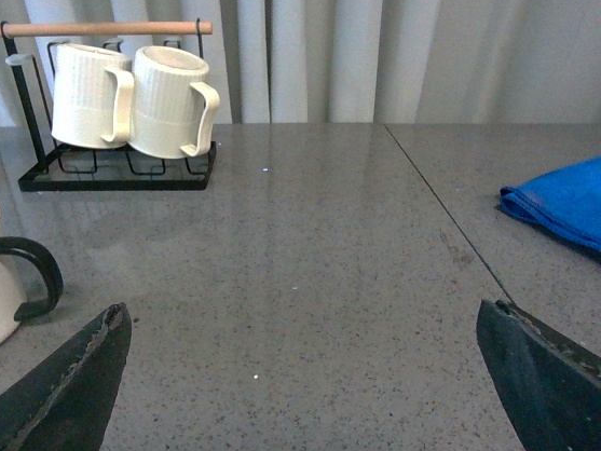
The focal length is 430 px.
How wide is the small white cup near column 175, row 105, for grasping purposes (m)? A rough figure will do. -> 0.09m
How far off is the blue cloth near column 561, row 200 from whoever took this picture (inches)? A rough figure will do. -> 17in
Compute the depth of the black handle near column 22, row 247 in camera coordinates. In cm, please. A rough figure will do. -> 28cm
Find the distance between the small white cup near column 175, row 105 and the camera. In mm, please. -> 435mm
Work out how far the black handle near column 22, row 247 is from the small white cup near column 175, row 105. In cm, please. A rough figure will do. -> 22cm
